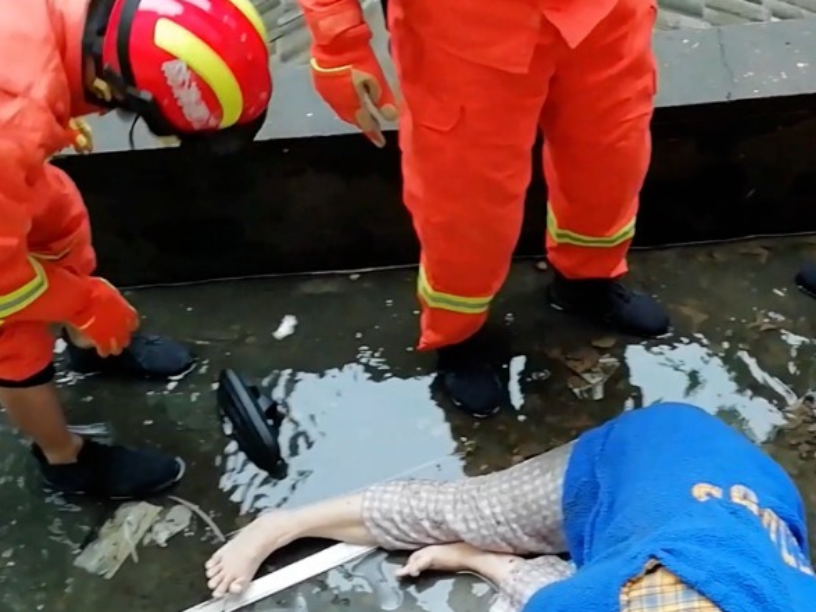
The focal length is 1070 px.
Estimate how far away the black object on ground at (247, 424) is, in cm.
258.2
